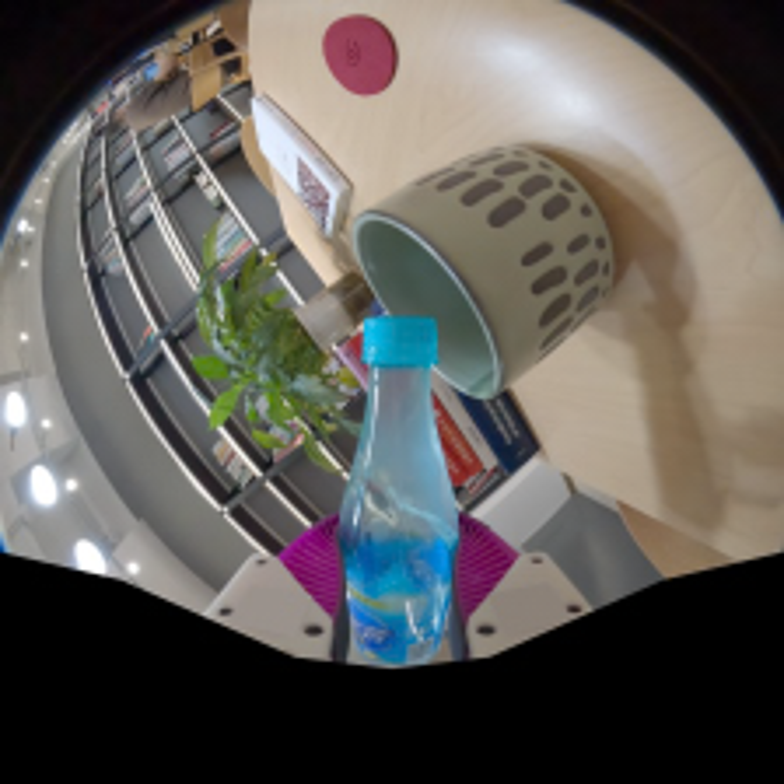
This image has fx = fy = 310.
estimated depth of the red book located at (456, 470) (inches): 13.5
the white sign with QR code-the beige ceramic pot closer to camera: beige ceramic pot
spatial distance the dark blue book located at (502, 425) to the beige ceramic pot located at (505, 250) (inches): 10.8
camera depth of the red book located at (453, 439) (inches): 13.1
